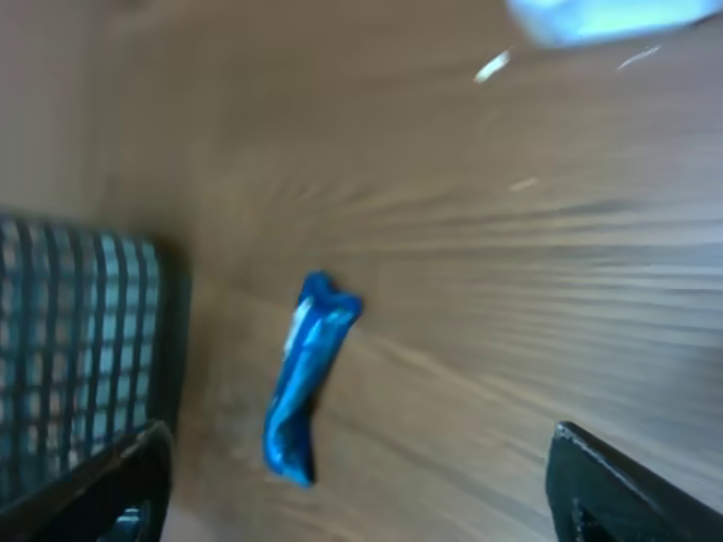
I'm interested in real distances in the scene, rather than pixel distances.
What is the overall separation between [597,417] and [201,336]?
17.07 inches

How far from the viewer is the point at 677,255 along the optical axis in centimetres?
25.2

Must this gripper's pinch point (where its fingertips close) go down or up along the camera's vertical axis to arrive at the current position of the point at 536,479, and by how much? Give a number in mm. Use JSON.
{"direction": "down", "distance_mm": 93}

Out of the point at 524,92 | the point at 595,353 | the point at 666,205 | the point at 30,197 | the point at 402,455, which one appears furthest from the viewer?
the point at 30,197

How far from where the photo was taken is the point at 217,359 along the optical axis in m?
0.54

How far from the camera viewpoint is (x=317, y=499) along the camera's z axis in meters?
0.43

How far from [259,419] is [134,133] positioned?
47.7 centimetres

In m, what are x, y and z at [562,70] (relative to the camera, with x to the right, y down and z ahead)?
(0.122, -0.122, 0.295)

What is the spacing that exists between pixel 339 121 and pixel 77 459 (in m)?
0.44

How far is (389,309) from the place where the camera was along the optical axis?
0.38 meters

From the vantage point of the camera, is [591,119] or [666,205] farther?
[591,119]

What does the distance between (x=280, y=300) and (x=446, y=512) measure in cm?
23.5

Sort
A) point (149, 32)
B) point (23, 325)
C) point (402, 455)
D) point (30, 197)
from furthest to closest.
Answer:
1. point (30, 197)
2. point (149, 32)
3. point (23, 325)
4. point (402, 455)

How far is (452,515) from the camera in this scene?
33.6 cm

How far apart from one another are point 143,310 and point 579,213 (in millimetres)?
461

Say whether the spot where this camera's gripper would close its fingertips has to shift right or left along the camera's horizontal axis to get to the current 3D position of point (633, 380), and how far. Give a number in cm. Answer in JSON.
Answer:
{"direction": "right", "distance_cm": 14.8}

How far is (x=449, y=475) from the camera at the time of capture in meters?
0.34

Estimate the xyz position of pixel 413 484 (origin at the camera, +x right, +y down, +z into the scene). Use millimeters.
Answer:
(38, 156, 358)

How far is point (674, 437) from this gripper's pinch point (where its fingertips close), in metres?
0.23

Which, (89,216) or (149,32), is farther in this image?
(89,216)

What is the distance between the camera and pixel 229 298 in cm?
52.8

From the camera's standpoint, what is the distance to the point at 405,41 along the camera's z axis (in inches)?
14.85

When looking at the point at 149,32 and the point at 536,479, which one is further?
the point at 149,32

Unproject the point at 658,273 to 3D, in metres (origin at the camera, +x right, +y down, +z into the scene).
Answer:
(0.157, 0.001, 0.258)

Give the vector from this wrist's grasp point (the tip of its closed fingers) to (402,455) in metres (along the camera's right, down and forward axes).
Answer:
(0.032, 0.103, 0.270)

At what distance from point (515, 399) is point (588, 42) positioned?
0.719ft

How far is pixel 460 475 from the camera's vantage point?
1.090 ft
